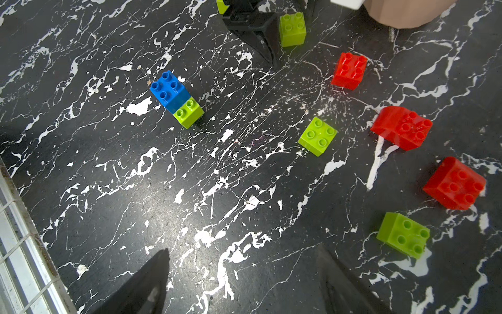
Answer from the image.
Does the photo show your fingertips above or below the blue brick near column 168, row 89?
below
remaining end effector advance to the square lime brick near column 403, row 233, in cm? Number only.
6.9
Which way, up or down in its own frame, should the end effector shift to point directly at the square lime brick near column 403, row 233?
down
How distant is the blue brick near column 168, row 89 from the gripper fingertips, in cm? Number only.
18.5
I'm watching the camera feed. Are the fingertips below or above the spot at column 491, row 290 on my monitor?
above
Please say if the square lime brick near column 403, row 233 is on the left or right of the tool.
right
